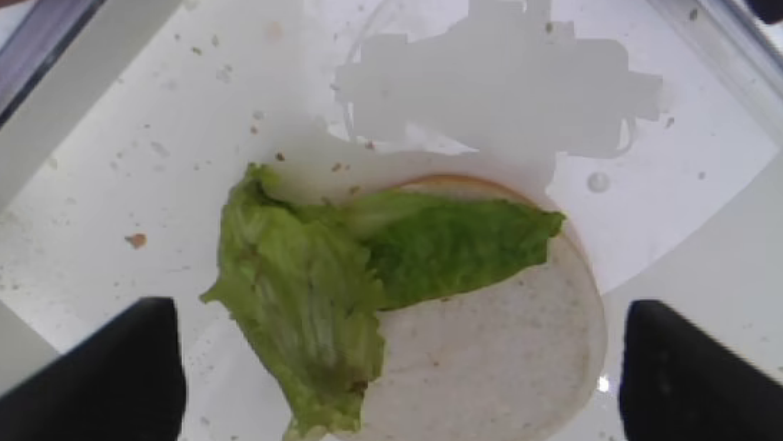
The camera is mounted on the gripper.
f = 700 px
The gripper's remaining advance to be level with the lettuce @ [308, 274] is 5.3 cm.
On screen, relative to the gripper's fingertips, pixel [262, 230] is higher.
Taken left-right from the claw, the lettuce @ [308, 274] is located 2.3 cm to the left.
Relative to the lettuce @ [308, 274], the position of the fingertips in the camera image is lower.
